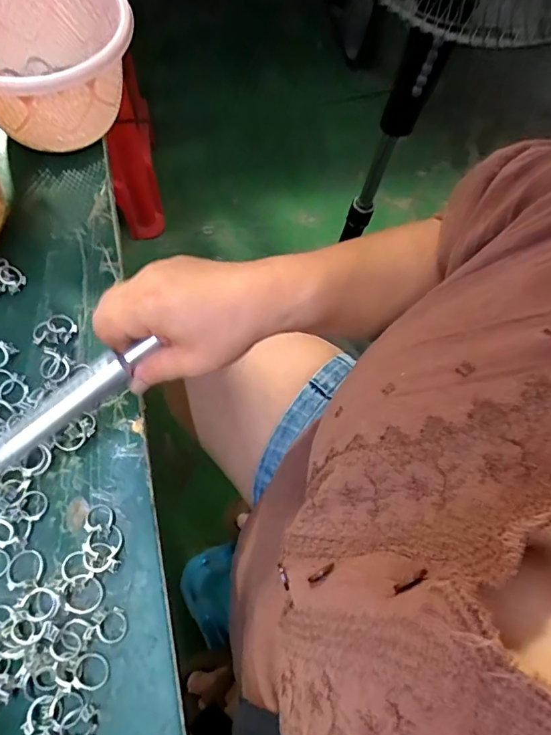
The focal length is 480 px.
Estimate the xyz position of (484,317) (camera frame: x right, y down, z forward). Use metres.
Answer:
(0.090, -0.022, 0.217)

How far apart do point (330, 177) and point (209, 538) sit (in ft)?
3.828

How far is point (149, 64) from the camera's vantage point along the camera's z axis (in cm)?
155.6

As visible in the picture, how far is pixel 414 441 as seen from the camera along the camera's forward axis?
204mm

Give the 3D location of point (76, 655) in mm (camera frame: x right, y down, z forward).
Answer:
(-115, 166, 264)

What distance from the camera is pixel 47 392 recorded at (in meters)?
0.321

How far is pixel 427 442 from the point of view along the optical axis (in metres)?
0.201

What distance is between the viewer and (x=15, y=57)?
16.47 inches

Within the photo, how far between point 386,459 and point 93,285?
27.3 cm

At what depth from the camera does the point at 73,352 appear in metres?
0.343

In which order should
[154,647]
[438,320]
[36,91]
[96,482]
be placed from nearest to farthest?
[438,320] < [154,647] < [96,482] < [36,91]

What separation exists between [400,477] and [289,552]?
69mm

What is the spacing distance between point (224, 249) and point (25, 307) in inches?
40.61

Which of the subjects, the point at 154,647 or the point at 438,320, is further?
the point at 154,647

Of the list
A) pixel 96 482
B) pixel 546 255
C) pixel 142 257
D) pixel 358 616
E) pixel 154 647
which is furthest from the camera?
pixel 142 257

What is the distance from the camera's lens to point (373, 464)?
211mm

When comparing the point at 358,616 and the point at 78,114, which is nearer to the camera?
the point at 358,616

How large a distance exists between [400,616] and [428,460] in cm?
6.7

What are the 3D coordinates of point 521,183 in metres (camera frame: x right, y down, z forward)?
(0.133, -0.100, 0.275)

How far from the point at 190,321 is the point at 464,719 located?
0.695ft

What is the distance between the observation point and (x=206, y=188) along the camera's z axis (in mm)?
1326

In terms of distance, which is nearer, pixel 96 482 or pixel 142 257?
pixel 96 482

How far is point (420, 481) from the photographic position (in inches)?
7.80
